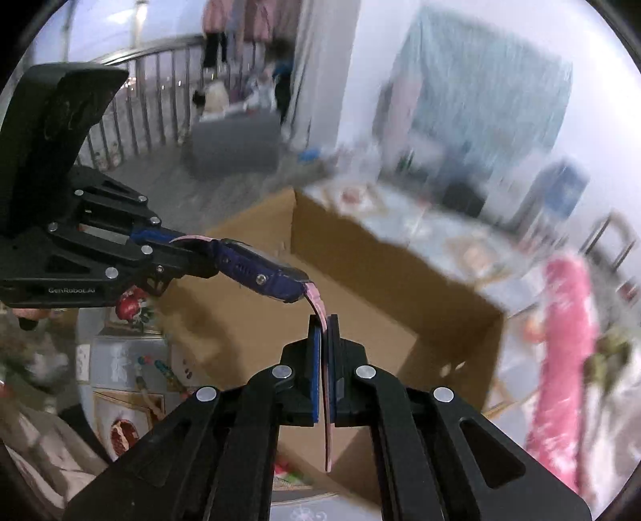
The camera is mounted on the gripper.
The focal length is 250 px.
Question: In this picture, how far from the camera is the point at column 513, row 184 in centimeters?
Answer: 132.5 cm.

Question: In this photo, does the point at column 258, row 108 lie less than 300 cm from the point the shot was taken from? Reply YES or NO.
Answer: YES.

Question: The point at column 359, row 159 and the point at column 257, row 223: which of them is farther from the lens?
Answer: The point at column 359, row 159.

